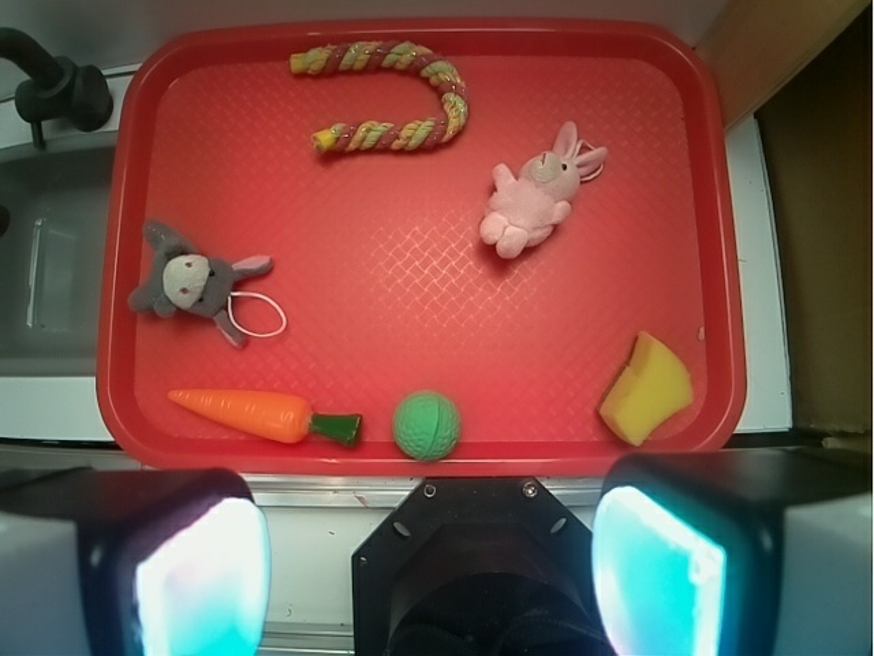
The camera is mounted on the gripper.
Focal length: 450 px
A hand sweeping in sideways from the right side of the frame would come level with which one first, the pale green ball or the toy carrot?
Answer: the pale green ball
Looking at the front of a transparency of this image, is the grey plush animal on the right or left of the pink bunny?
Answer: left
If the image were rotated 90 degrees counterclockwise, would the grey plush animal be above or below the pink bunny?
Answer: below
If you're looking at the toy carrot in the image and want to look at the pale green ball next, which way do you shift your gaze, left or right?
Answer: right
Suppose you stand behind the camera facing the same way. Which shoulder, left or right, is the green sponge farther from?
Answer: left
